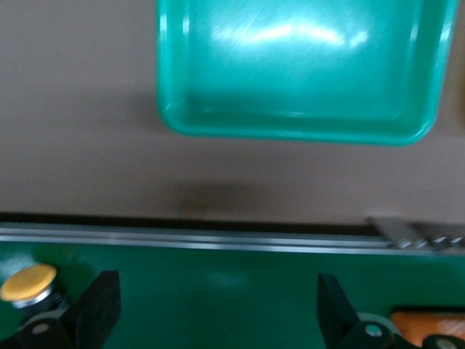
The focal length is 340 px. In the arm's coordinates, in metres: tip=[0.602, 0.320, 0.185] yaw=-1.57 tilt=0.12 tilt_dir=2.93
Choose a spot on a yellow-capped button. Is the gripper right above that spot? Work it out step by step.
Yellow-capped button: at (25, 284)
Going straight down, the gripper lands at: (235, 175)
Error right in the image ≈ -0.175 m
Error up in the image ≈ -0.069 m
Image right, in the arm's axes = (cos(yaw), sin(yaw)) = (cos(-1.57), sin(-1.57)) = (0.001, -1.000)
Image up, in the arm's axes = (-sin(yaw), cos(yaw)) = (1.000, 0.001)
Move = error right · image right + error up · image up = -0.175 · (0.001, -1.000) + (-0.069) · (1.000, 0.001) = (-0.069, 0.175) m
New position = tip + move = (0.602, 0.320) + (-0.069, 0.175) = (0.533, 0.495) m
Length of the move = √((-0.069)² + 0.175²) = 0.188 m
Lined up (within 0.02 m)? 0.188 ≥ 0.02, so no
